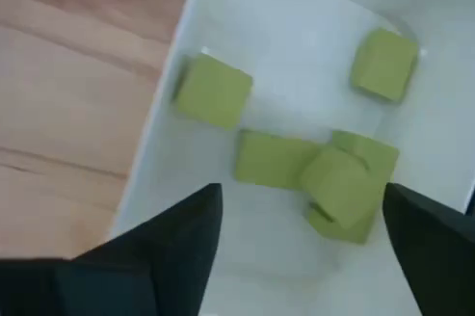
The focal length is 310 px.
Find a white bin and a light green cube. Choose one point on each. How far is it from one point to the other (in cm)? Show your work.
White bin: pixel (282, 21), depth ≈ 18.5 cm
Light green cube: pixel (216, 86), depth ≈ 16.2 cm
Difference in the image plane ≈ 5.5 cm
Depth difference = 18.5 - 16.2 = 2.3 cm
Straight-line distance = √(difference in the image plane² + depth difference²) = √(5.5² + 2.3²) = 6.0 cm
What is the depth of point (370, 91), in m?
0.189
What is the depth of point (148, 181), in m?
0.181
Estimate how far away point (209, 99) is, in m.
0.162
